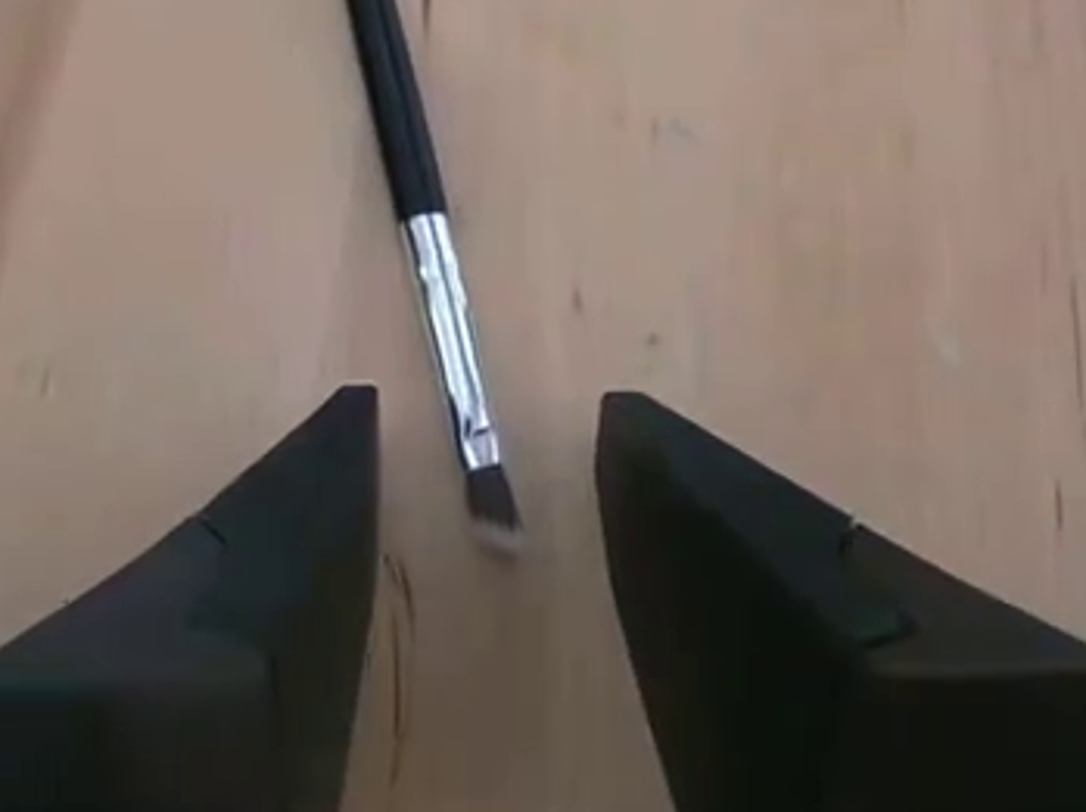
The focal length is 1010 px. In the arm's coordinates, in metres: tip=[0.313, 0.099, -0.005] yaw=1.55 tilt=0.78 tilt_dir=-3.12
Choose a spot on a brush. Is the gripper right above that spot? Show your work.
Brush: pixel (402, 150)
Spot straight below the gripper: (504, 502)
Gap right in the image ≈ -0.011 m
Gap up in the image ≈ 0.042 m
Image right, in the arm's axes = (cos(yaw), sin(yaw)) = (cos(1.55), sin(1.55)) = (0.021, 1.000)
Image up, in the arm's axes = (-sin(yaw), cos(yaw)) = (-1.000, 0.021)
Move = gap right × image right + gap up × image up = -0.011 × (0.021, 1.000) + 0.042 × (-1.000, 0.021) = (-0.042, -0.010) m
Goal = tip + move = (0.313, 0.099) + (-0.042, -0.010) = (0.271, 0.089) m
Distance to move = √((-0.042)² + (-0.010)²) = 0.043 m
Lined up (within 0.02 m)? 0.043 ≥ 0.02, so no
